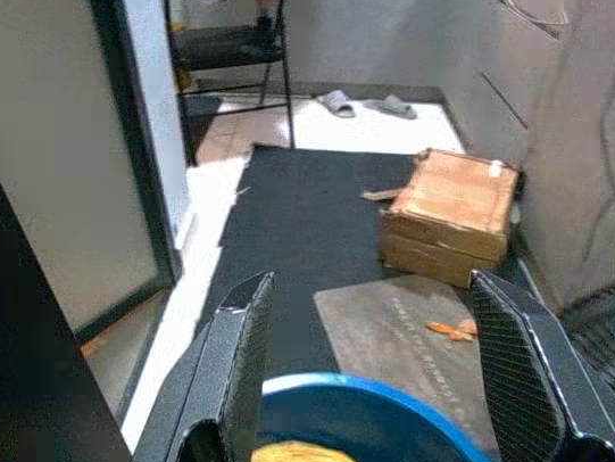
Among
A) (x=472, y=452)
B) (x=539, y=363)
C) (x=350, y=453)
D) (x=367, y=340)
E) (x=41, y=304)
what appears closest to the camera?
(x=539, y=363)

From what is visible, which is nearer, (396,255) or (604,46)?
(604,46)

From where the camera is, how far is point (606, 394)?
2.77 inches

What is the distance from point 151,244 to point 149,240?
0.54 inches

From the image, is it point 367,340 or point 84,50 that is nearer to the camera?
point 84,50

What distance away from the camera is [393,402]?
0.41 meters

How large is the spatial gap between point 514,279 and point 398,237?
34.4 cm

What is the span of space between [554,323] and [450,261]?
1110 millimetres

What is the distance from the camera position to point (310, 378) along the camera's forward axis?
425mm

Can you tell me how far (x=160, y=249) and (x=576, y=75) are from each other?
3.389ft

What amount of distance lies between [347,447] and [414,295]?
736 millimetres

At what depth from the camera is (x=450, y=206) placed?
1.15m

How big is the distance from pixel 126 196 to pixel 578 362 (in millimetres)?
1004

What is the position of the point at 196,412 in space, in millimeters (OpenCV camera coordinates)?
(-17, 27, 70)

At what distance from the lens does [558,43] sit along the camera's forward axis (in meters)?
1.11

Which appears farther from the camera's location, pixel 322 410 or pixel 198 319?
pixel 198 319

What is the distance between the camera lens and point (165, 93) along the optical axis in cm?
105.7

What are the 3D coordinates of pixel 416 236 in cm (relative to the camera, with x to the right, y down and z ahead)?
(26.8, 1.3, 114.1)

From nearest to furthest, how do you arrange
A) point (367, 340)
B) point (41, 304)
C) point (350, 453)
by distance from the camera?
point (41, 304), point (350, 453), point (367, 340)

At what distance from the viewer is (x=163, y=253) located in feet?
3.67

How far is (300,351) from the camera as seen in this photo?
3.380ft

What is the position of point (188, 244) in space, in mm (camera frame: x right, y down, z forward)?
(-320, 36, 1251)

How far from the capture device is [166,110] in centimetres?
106.8
